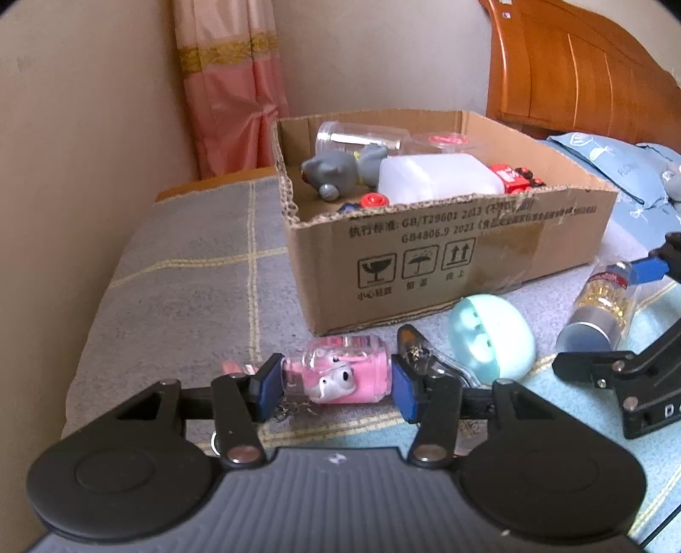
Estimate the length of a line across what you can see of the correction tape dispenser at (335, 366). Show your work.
Actual span ≈ 3.1 cm
Edge pixels: (335, 336), (337, 403)
Span in the image = √((337 - 335)² + (403 - 336)²) = 67 px
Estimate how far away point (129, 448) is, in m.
0.052
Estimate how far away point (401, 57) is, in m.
0.813
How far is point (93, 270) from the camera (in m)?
0.275
